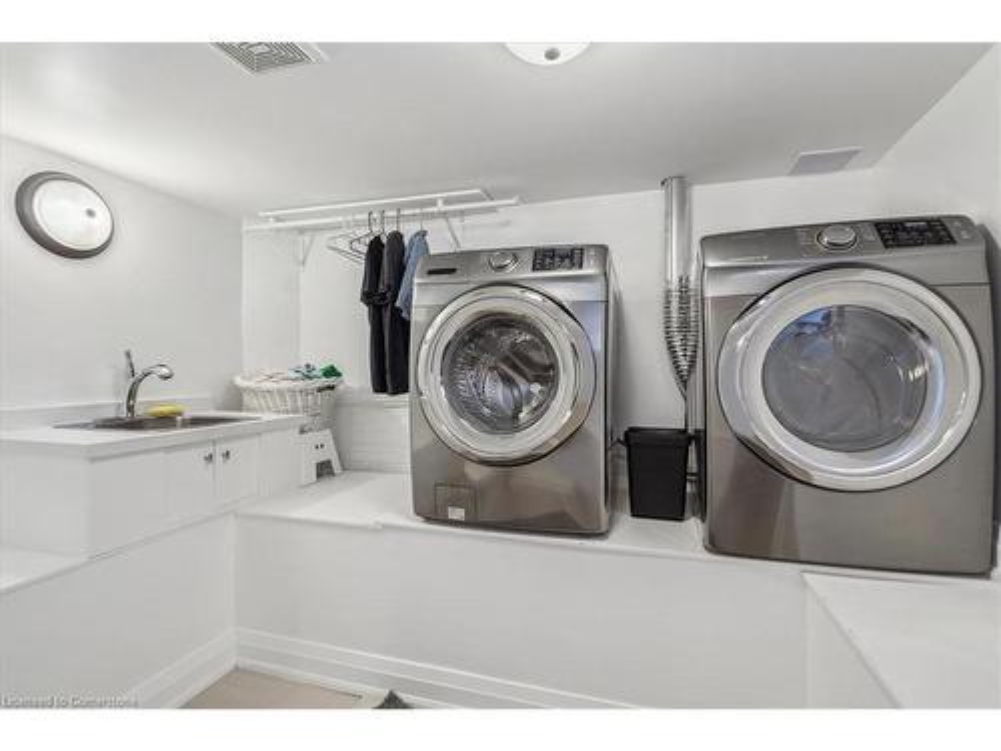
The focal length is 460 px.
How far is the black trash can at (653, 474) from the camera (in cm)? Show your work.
Edges: (658, 427), (658, 520)
True size ≈ 36.5 cm
Apparent size = 520 − 427 = 93 px
Depth = focal length × true size ÷ apparent size = 460 × 36.5 ÷ 93 = 180.5 cm
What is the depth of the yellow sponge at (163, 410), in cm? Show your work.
Edges: (147, 410), (184, 410)
True size ≈ 16.3 cm
Apparent size = 184 − 147 = 37 px
Depth = focal length × true size ÷ apparent size = 460 × 16.3 ÷ 37 = 202.6 cm
